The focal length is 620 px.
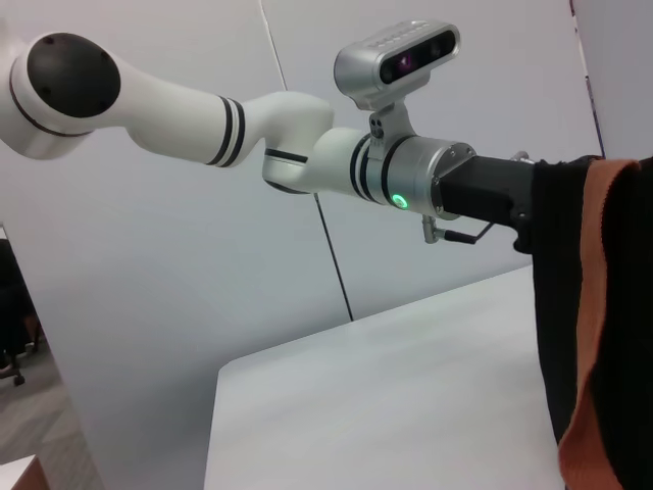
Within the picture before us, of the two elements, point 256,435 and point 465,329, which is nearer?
point 256,435

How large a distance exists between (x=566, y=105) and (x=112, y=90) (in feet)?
2.11

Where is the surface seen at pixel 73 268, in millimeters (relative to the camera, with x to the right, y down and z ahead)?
(-339, 29, 814)

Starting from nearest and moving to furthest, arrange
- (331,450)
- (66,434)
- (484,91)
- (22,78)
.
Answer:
(22,78) < (331,450) < (484,91) < (66,434)

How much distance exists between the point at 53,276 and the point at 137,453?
0.27 metres

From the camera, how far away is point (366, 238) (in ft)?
2.82

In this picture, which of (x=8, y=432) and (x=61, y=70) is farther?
(x=8, y=432)

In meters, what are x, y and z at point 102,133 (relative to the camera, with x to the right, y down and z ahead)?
(-0.294, -0.144, 0.793)

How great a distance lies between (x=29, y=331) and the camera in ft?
10.21

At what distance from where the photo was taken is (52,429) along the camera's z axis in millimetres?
2273

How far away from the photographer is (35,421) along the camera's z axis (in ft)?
7.93

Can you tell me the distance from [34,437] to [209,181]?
6.088 ft

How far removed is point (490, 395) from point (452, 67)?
48.1 centimetres

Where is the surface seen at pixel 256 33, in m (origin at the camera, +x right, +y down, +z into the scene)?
(-0.098, -0.273, 0.796)

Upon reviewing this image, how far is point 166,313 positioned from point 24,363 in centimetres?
297.4

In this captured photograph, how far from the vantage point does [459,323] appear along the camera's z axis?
723 millimetres

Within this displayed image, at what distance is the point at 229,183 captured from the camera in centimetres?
82.4

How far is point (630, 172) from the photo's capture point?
0.30 metres

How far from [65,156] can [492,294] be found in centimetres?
57.3

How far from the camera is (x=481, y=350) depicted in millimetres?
627

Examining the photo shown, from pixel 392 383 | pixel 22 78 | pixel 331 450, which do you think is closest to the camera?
pixel 22 78

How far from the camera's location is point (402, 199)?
0.49m
